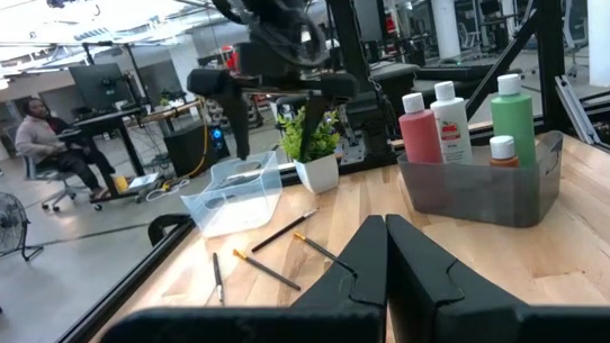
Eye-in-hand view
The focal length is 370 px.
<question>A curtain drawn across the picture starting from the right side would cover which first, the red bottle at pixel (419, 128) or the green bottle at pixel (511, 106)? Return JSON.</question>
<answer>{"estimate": "the green bottle"}</answer>
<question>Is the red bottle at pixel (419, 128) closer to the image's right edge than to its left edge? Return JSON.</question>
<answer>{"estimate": "yes"}</answer>
